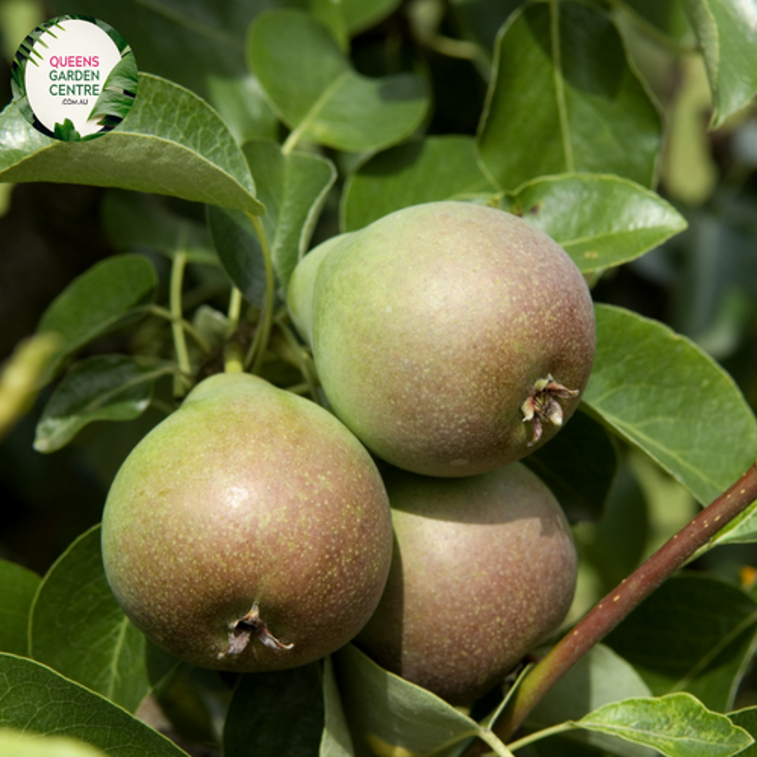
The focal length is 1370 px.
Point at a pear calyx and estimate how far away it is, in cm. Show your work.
Pixel: (250, 633)
Edges: (229, 638), (292, 644)
Size in the image = sqrt((292 - 229)^2 + (644 - 638)^2) = 63 px
Physical size: about 1.4 cm
Distance = focal length * physical size / size in the image = 1370 * 1.4 / 63 = 30.4 cm
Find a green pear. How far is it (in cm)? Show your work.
Pixel: (448, 335)
Edges: (291, 286), (588, 377)
Size in the image = sqrt((588 - 291)^2 + (377 - 286)^2) = 311 px
Physical size: about 7.3 cm
Distance = focal length * physical size / size in the image = 1370 * 7.3 / 311 = 32.2 cm
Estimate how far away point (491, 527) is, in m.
0.343
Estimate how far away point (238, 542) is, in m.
0.301
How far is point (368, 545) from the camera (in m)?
0.314
